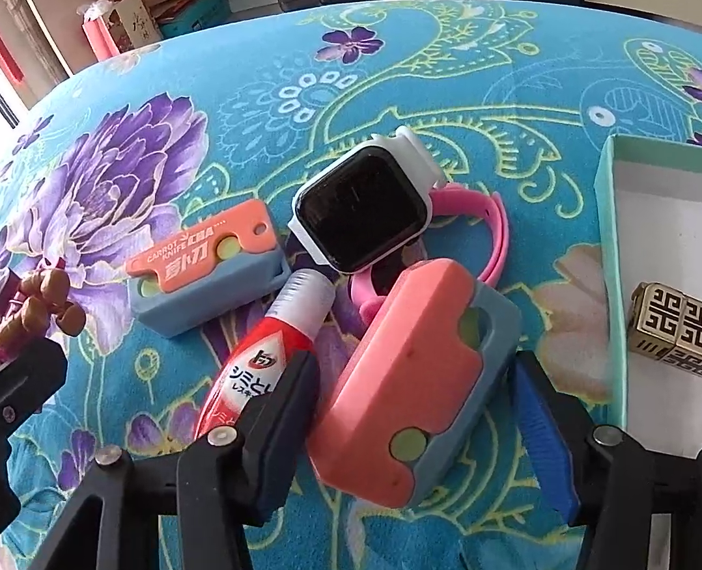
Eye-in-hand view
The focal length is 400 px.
how far away is point (490, 270) from the camera in this shot
Measure in inches. -> Point (490, 270) is at a depth of 5.1 inches.
Is the distance from the camera to the pink-and-blue carrot-knife toy at pixel (419, 382) greater than the distance to point (477, 229)? -> No
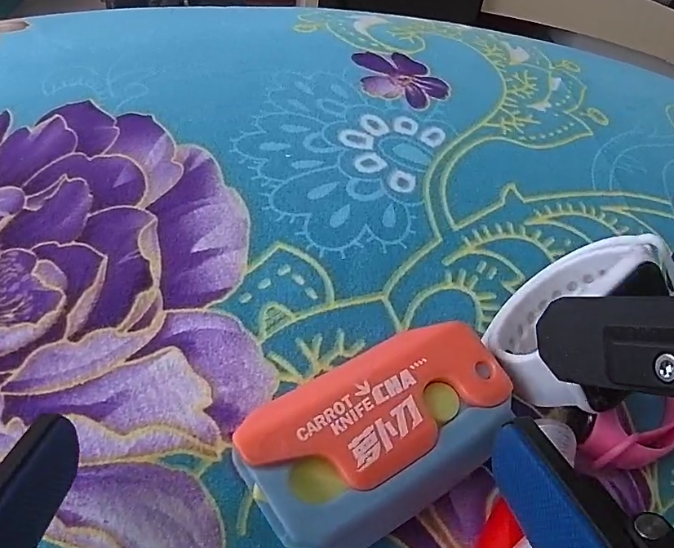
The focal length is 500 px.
how far away is the watch at pixel (552, 282) from the camera in this shot
Measure in inches. -> The watch at pixel (552, 282) is at a depth of 5.4 inches.
Is the distance from the camera to point (201, 135) greater than the distance to point (485, 94)? -> No
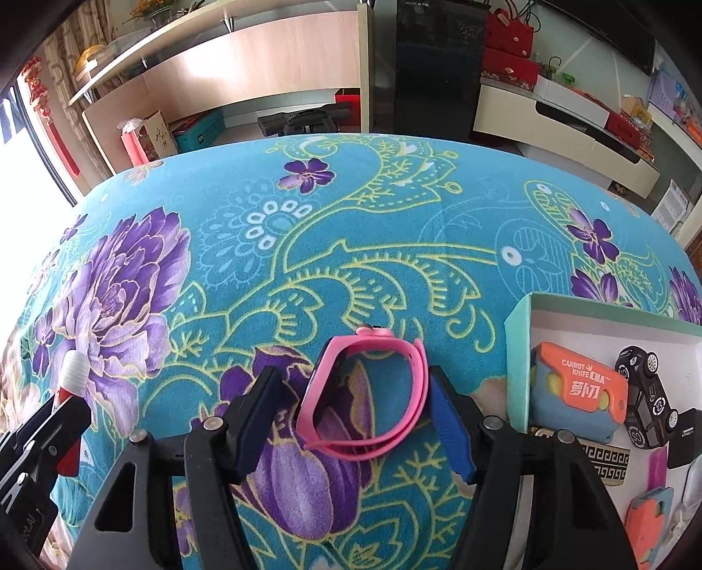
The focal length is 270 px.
how far away is the pale green open box at pixel (518, 351) from the camera in this shot
Measure in inches. -> The pale green open box at pixel (518, 351) is at a depth of 4.0 inches.
Is the distance from the camera to point (291, 339) greater than the distance to point (331, 246)? -> No
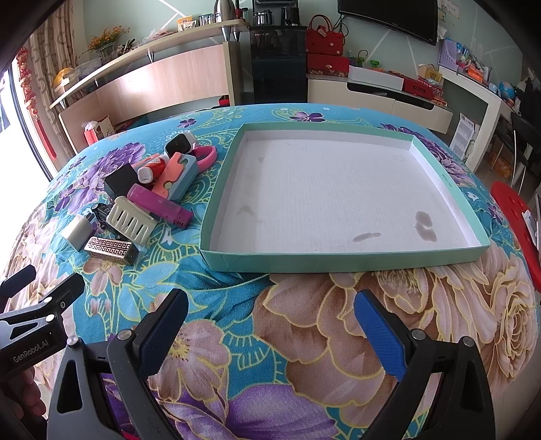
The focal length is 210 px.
how far away is point (204, 132) from the camera in this shot
Measure in inches. -> Point (204, 132) is at a depth of 13.1 inches.
Is the distance from the camera to point (256, 90) greater than the distance to the tray at pixel (342, 262)? -> Yes
